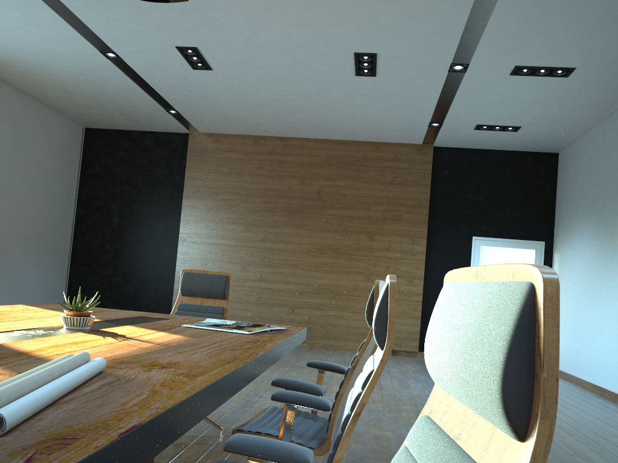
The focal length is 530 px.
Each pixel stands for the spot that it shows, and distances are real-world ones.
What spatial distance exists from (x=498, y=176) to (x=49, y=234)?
26.0 feet

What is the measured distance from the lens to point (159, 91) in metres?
7.80

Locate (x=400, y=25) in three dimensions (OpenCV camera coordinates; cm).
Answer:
(90, -229, 528)

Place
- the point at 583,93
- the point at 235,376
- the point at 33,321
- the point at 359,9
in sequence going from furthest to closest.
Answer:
the point at 583,93 → the point at 359,9 → the point at 33,321 → the point at 235,376

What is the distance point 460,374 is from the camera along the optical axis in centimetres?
75

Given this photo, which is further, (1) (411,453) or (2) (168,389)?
(2) (168,389)

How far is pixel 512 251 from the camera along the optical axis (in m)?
9.21

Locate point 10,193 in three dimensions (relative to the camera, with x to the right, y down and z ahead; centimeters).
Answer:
(-464, -97, 831)

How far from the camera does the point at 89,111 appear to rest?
9102 mm

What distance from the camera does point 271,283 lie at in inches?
374

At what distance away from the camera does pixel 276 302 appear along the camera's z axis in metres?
9.47

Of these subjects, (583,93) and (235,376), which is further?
(583,93)

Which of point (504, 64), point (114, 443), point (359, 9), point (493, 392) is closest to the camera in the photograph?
point (493, 392)

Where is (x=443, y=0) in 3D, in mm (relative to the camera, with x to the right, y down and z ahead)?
(1200, -2288, 4776)

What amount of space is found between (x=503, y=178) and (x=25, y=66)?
24.9 feet

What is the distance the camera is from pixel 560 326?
8463mm

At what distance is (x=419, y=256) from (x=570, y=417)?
4.34 meters

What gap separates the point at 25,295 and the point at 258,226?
4.04 m

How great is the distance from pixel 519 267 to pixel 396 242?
28.7 ft

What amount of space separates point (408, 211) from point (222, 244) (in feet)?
11.0

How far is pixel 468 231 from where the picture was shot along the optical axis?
30.5ft

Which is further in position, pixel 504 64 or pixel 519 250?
pixel 519 250

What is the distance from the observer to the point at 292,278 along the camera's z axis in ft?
31.0
